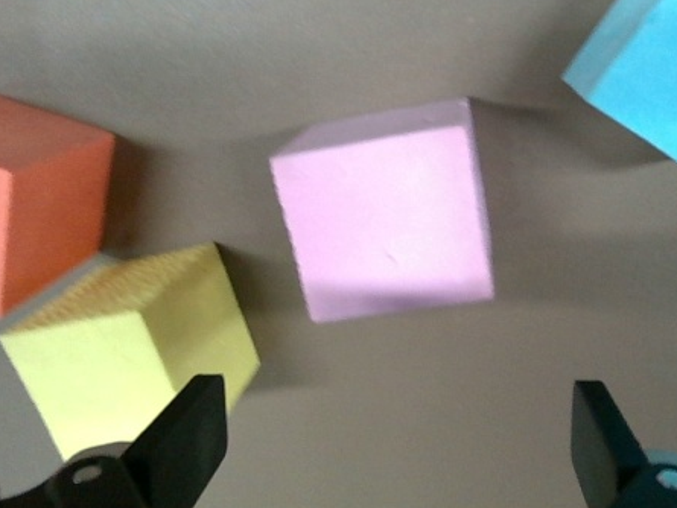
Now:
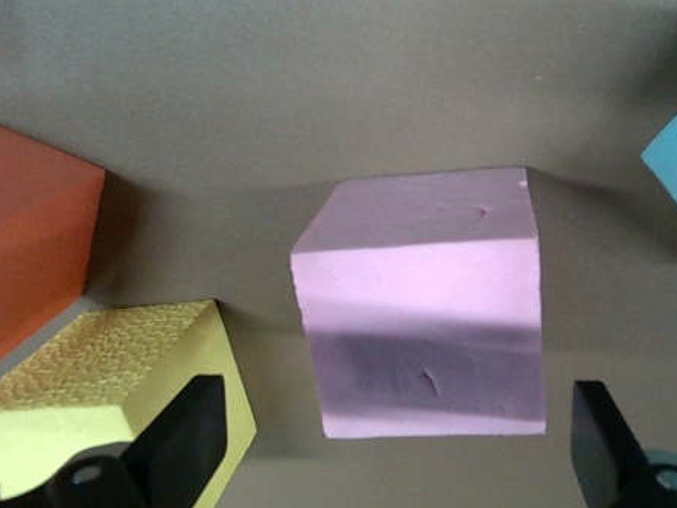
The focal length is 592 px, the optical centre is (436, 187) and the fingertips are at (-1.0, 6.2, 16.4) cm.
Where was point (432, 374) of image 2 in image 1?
[394, 253]
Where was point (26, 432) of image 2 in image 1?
[61, 347]
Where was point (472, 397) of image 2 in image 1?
[428, 270]
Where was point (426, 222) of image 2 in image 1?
[380, 129]
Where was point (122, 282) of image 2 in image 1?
[133, 235]
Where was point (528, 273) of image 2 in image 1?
[462, 155]
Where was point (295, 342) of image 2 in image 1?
[287, 273]
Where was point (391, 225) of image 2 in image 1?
[352, 135]
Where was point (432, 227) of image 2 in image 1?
[384, 130]
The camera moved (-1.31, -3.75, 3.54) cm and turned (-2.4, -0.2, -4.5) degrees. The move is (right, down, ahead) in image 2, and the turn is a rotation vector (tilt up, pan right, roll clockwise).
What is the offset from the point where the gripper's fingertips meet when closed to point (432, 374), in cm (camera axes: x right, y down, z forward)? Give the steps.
Match in image 1: (394, 253)
Lens distortion: small
Corrected for the turn = (394, 253) rotated by (2.4, 0.2, 4.5) degrees = (392, 225)
Shift in y = 225 − 374 = -149 px
Pixels from centre = 225 − 187 = 38 px
Depth = (focal length × move down − pixels from centre × move ahead) / shift = (592 × (-3.75) − 38 × 3.54) / (-149) = (-2220 − 134.52) / (-149) = -2354.52 / (-149) = 15.8 cm
Right of the camera = (x − centre x) × depth / focal length = (432 − 436) × 15.8 / 592 = -0.1 cm
Down from the camera = (y − centre y) × depth / focal length = (374 − 187) × 15.8 / 592 = 5.0 cm
Offset = (right, down, depth) − fingertips = (-0.1, 5.0, 15.8) − (-1.0, 6.2, 16.4) = (0.9, -1.2, -0.6) cm
Would closing now pinch that exact spot? maybe
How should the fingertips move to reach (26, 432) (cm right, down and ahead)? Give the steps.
Match in image 1: (61, 347)
Lens distortion: small
Corrected for the turn = (61, 347) rotated by (2.4, 0.2, 4.5) degrees = (57, 291)
Shift in y = 291 − 432 = -141 px
Pixels from centre = 291 − 187 = 104 px
Depth = (focal length × move down − pixels from centre × move ahead) / shift = (592 × (-3.75) − 104 × 3.54) / (-141) = (-2220 − 368.16) / (-141) = -2588.16 / (-141) = 18.4 cm
Right of the camera ≈ -12.9 cm
Down from the camera ≈ 7.7 cm
Offset = (right, down, depth) − fingertips = (-12.9, 7.7, 18.4) − (-1.0, 6.2, 16.4) = (-11.9, 1.5, 2.0) cm
Would closing now pinch that exact spot? no
